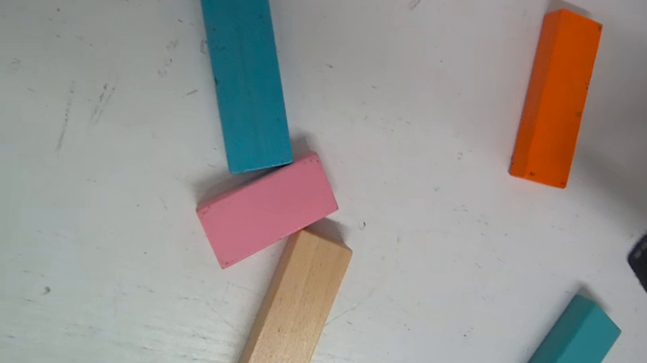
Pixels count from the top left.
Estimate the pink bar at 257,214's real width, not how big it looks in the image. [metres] My estimate is 0.03 metres.
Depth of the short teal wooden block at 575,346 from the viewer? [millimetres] I'd say 263 millimetres.
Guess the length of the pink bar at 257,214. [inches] 2 inches or so.
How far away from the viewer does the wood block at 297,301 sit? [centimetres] The depth is 21 centimetres.
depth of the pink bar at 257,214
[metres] Depth: 0.20 metres.
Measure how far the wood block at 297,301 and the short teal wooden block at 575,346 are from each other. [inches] I'd say 7 inches.
